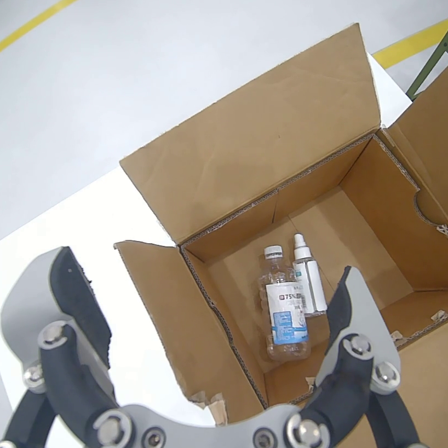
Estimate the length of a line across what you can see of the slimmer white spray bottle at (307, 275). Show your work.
Actual size: about 13.9 cm
Opposite edges: (298, 233), (317, 315)
Apparent size = sqrt((317 - 298)^2 + (315 - 233)^2) = 84 px
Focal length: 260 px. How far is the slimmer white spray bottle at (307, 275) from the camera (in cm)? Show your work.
Distance from the camera = focal length * actual size / apparent size = 260 * 13.9 / 84 = 43.0 cm
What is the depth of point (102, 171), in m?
1.279
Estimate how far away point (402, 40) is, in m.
1.164
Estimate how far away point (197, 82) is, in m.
1.284
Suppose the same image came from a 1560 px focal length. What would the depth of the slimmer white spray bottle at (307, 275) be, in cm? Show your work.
Distance from the camera = focal length * actual size / apparent size = 1560 * 13.9 / 84 = 258.1 cm
